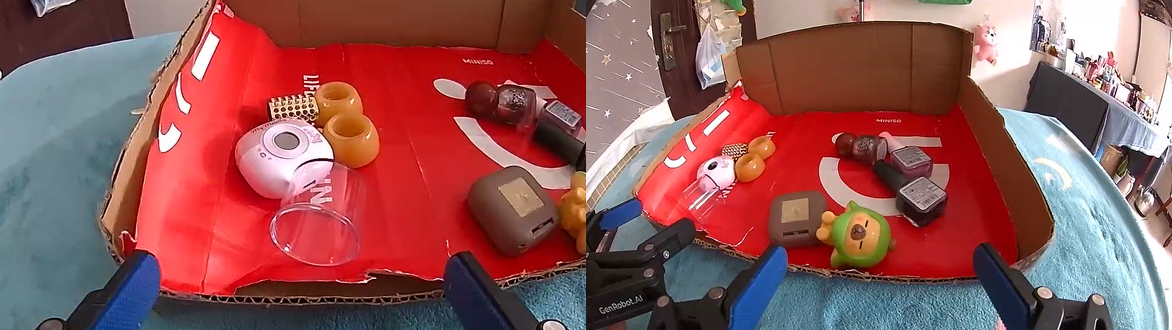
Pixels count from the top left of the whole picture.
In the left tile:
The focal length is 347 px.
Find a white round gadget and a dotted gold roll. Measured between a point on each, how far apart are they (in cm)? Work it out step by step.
White round gadget: at (281, 157), depth ≈ 17.8 cm
Dotted gold roll: at (293, 104), depth ≈ 21.9 cm
Gap in the image plane ≈ 3.4 cm
Depth gap = 21.9 - 17.8 = 4.1 cm
Distance = sqrt(gap in the image plane^2 + depth gap^2) = sqrt(3.4^2 + 4.1^2) = 5.3 cm
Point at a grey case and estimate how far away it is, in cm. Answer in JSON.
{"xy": [514, 210], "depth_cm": 15.3}
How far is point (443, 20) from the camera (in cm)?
30.5
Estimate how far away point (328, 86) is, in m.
0.24
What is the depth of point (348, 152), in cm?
19.9
